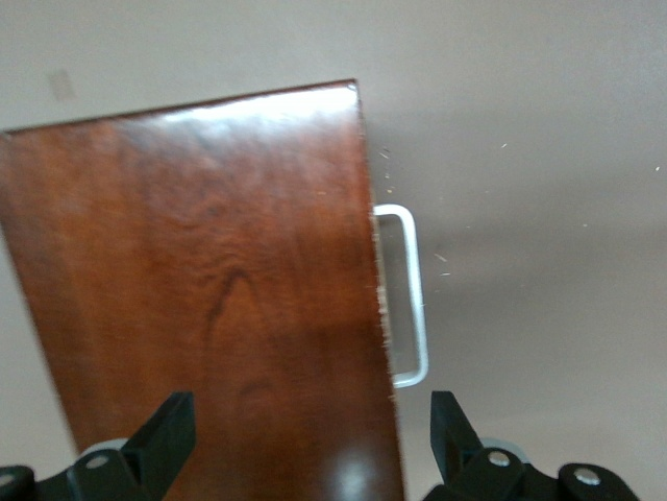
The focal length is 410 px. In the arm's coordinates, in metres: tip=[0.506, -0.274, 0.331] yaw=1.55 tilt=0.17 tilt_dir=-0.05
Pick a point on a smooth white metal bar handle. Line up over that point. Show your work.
Smooth white metal bar handle: pixel (411, 378)
Going straight down, the gripper lands at: (323, 295)
Offset right in the image ≈ 0.104 m
Offset up in the image ≈ -0.195 m
Image right, in the arm's axes = (cos(yaw), sin(yaw)) = (cos(1.55), sin(1.55)) = (0.021, 1.000)
Image up, in the arm's axes = (-sin(yaw), cos(yaw)) = (-1.000, 0.021)
Move = offset right × image right + offset up × image up = 0.104 × (0.021, 1.000) + (-0.195) × (-1.000, 0.021) = (0.197, 0.100) m
Goal = tip + move = (0.506, -0.274) + (0.197, 0.100) = (0.703, -0.174) m
Distance to move = √(0.197² + 0.100²) = 0.221 m
Already lined up (within 0.02 m)? 0.221 ≥ 0.02, so no
